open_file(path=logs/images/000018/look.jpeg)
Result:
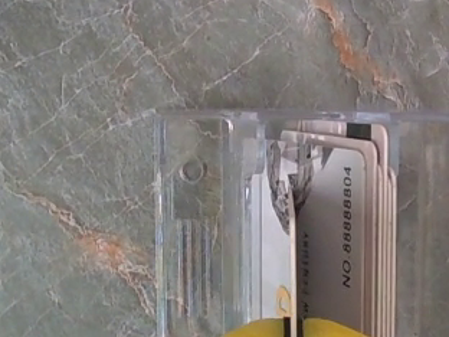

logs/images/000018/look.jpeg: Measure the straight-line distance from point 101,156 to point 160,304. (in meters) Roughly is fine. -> ~0.05 m
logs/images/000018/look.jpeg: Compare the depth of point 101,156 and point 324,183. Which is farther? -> Point 101,156
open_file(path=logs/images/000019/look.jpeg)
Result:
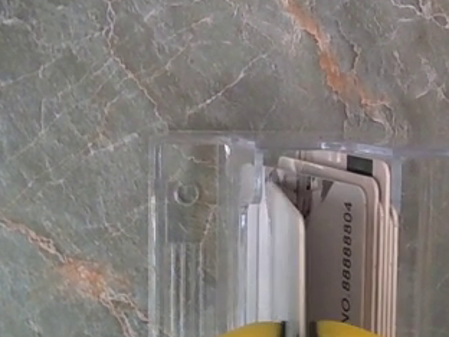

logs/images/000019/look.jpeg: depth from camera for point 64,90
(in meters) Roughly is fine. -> ~0.18 m
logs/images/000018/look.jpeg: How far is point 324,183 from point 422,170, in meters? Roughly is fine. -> ~0.08 m
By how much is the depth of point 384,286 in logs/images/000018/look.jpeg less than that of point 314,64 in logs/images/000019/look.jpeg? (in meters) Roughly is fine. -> 0.06 m
